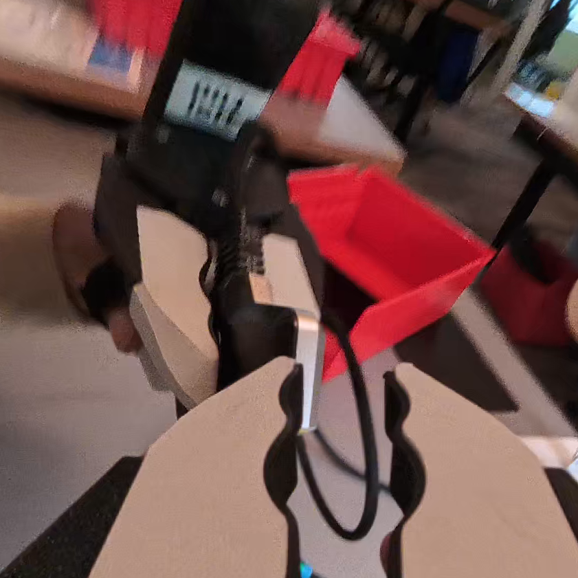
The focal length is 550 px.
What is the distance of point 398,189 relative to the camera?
752 millimetres

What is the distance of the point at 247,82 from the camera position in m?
0.261

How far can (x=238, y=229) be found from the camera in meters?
0.238

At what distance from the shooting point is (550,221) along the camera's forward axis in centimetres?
366.8

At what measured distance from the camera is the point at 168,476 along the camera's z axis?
8.8 centimetres

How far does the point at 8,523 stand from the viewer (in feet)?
1.149

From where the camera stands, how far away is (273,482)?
0.090 metres

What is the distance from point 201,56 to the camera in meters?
0.250

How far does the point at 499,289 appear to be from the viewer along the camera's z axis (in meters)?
2.346
